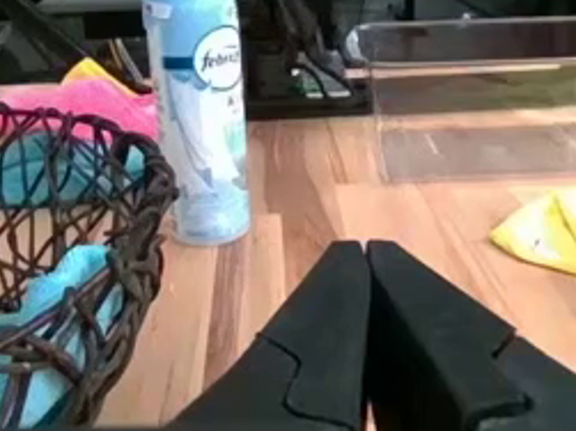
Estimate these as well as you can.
**When you look at this photo, can you tell me which of the two, the spot at (315,273) or the spot at (554,150), is positioned farther away from the camera that took it?**
spot at (554,150)

**Need to know the nearer one: the spot at (531,24) or the spot at (60,145).**
spot at (60,145)

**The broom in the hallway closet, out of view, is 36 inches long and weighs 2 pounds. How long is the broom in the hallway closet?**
The broom is 36 inches long.

**From the camera's point of view, is the light-blue spray bottle near (200,56) more than 10 in away? (yes/no)**
yes

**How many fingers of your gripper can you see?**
You can see two gripper fingers.

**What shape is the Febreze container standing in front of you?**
Cylindrical

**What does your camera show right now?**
Your gripper is over a wood-patterned surface with a Febreze container, a dark woven basket holding blue cloth, a pink cloth, a yellow item and a clear plastic container.

